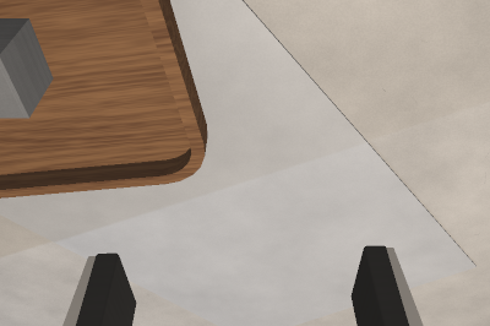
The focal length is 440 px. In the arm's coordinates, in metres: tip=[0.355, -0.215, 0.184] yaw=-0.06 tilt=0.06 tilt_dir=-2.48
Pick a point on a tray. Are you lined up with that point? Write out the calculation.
Tray: pixel (70, 15)
Going straight down, the gripper lands at: (251, 67)
Gap right in the image ≈ -0.075 m
Gap up in the image ≈ 0.027 m
Image right, in the arm's axes = (cos(yaw), sin(yaw)) = (cos(-0.06), sin(-0.06)) = (0.998, -0.060)
Image up, in the arm's axes = (-sin(yaw), cos(yaw)) = (0.060, 0.998)
Move = gap right * image right + gap up * image up = -0.075 * (0.998, -0.060) + 0.027 * (0.060, 0.998) = (-0.073, 0.031) m
Target = tip + move = (0.355, -0.215) + (-0.073, 0.031) = (0.282, -0.184) m
Distance to move = sqrt((-0.073)^2 + 0.031^2) = 0.079 m
Lined up (within 0.02 m)? 0.079 >= 0.02, so no
